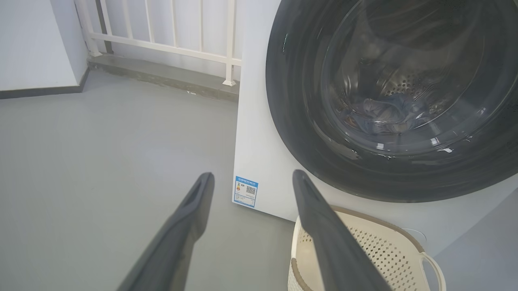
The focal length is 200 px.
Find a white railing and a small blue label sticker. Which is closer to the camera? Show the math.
White railing: at (163, 47), depth ≈ 123.3 cm
Small blue label sticker: at (246, 190), depth ≈ 57.5 cm
Comparison: 57.5 < 123.3
Closer: small blue label sticker
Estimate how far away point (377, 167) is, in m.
0.396
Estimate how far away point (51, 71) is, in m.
1.068
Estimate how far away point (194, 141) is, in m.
0.895
